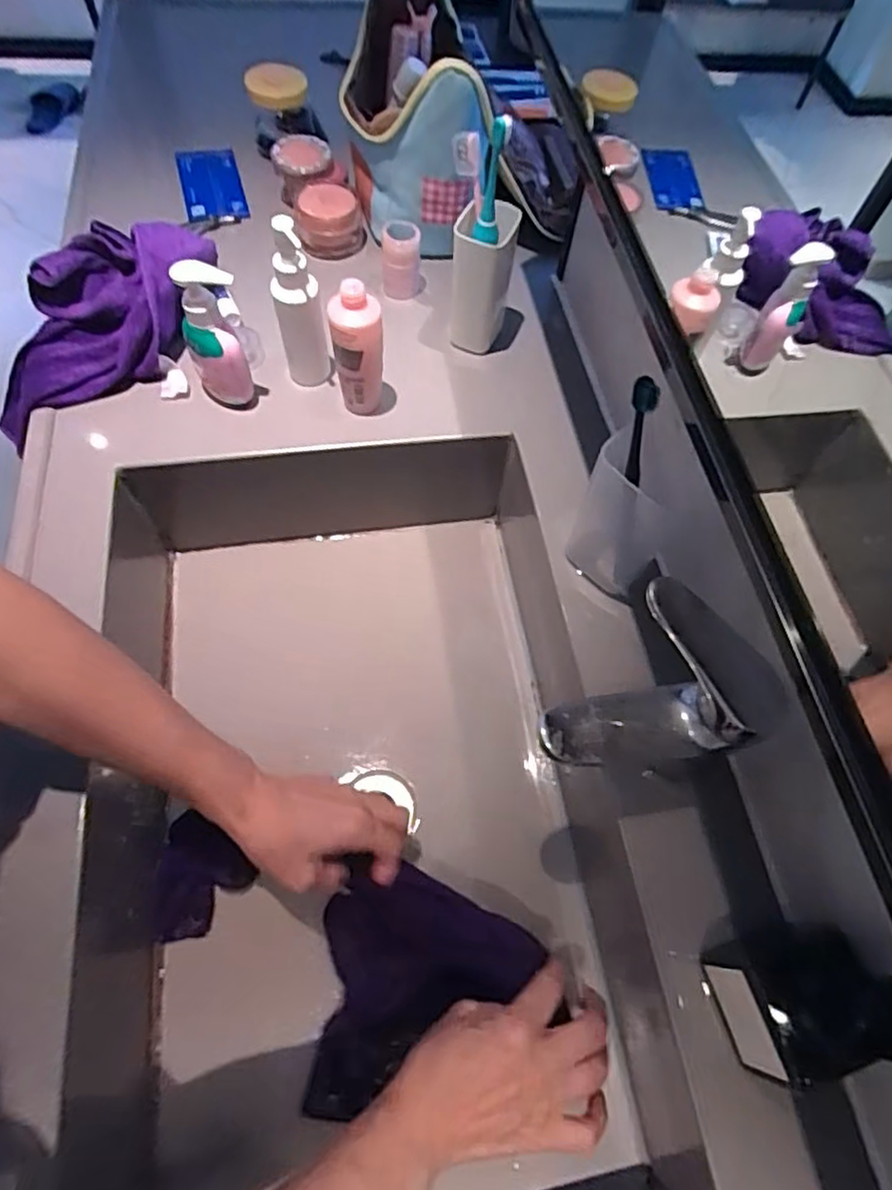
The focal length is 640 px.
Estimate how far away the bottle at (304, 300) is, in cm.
56.8
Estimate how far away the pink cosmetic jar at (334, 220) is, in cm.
71.2
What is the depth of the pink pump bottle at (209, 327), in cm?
55.7
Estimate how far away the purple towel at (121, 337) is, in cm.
59.5
